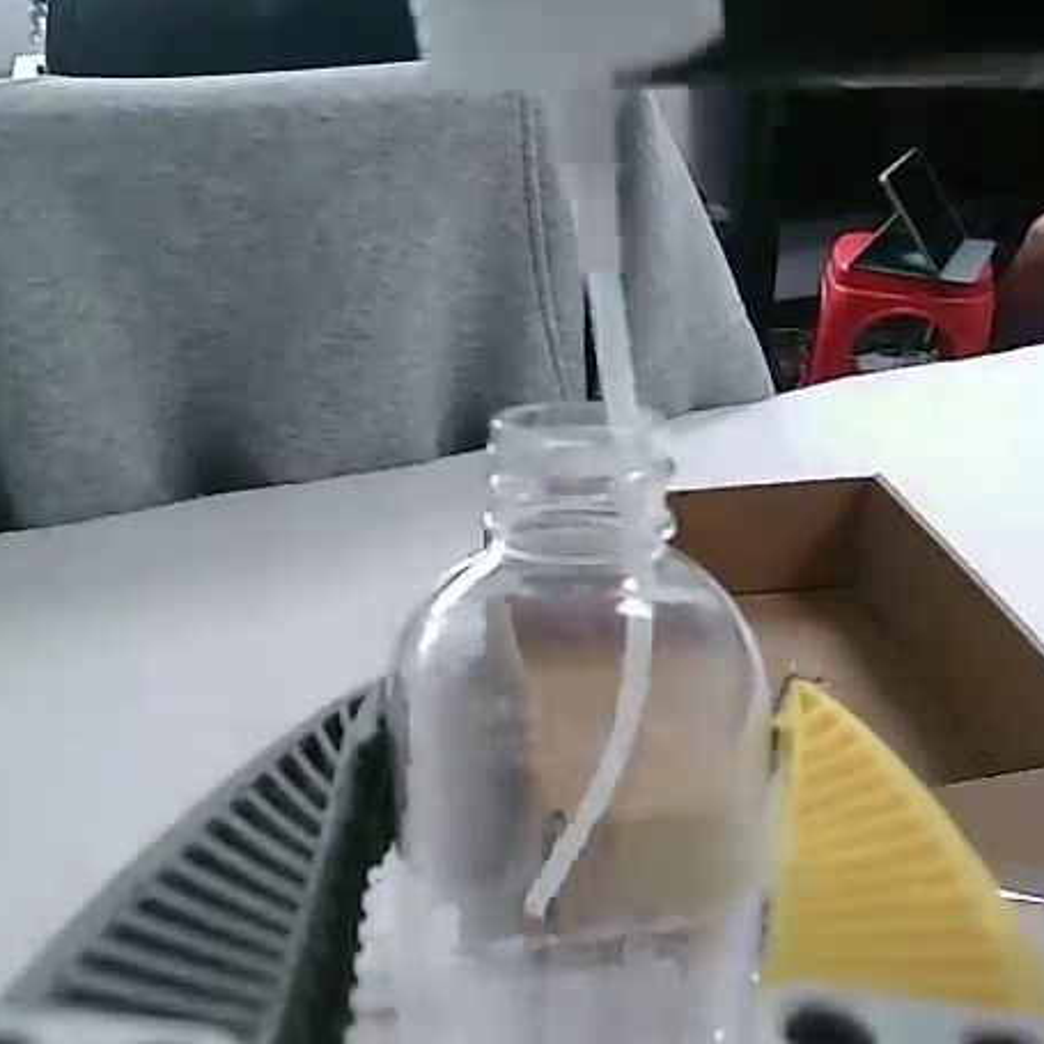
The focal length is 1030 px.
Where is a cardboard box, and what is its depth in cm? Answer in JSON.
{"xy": [854, 595], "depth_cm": 41.8}
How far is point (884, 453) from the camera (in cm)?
51.9
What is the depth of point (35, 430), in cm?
45.3
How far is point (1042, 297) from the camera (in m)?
1.60
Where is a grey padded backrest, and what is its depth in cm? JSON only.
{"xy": [69, 299], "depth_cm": 42.3}
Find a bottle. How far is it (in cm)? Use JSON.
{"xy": [508, 700], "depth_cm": 10.5}
